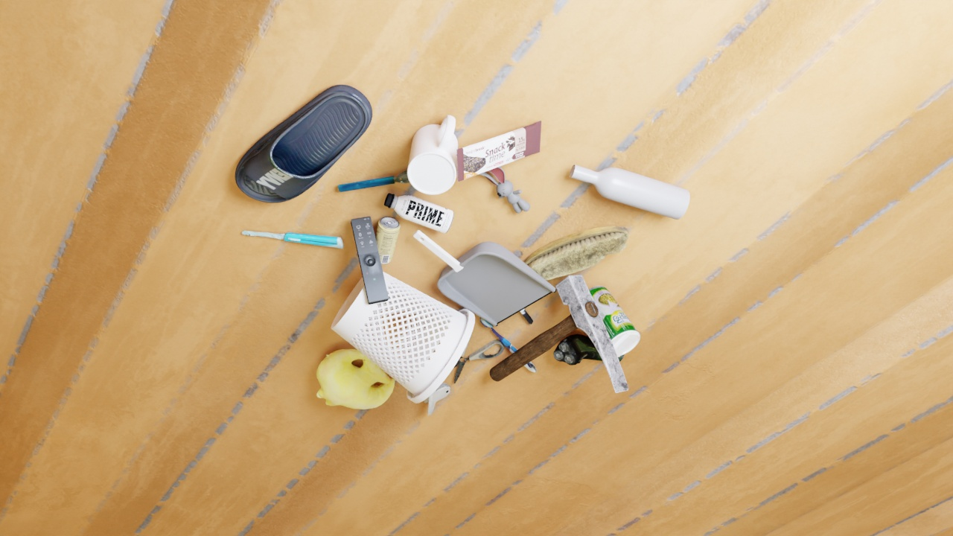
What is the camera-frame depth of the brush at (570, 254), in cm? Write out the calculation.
Edge pixels: (525, 263), (628, 230)
True size across the view ~ 18.9 cm
Size in the image = sqrt((628 - 525)**2 + (263 - 230)**2) = 108 px
Focal length ~ 680 px
Distance from the camera = focal length * true size / size in the image = 680 * 18.9 / 108 = 119.0 cm
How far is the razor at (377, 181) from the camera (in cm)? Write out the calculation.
Edge pixels: (337, 187), (407, 177)
True size across the view ~ 11.7 cm
Size in the image = sqrt((407 - 337)**2 + (187 - 177)**2) = 71 px
Distance from the camera = focal length * true size / size in the image = 680 * 11.7 / 71 = 112.1 cm
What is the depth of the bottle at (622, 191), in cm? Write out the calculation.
Edge pixels: (570, 170), (688, 206)
True size across the view ~ 19.9 cm
Size in the image = sqrt((688 - 570)**2 + (206 - 170)**2) = 123 px
Distance from the camera = focal length * true size / size in the image = 680 * 19.9 / 123 = 110.0 cm
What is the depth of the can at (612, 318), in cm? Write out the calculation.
Edge pixels: (600, 286), (629, 352)
True size across the view ~ 13.1 cm
Size in the image = sqrt((629 - 600)**2 + (352 - 286)**2) = 72 px
Distance from the camera = focal length * true size / size in the image = 680 * 13.1 / 72 = 123.7 cm
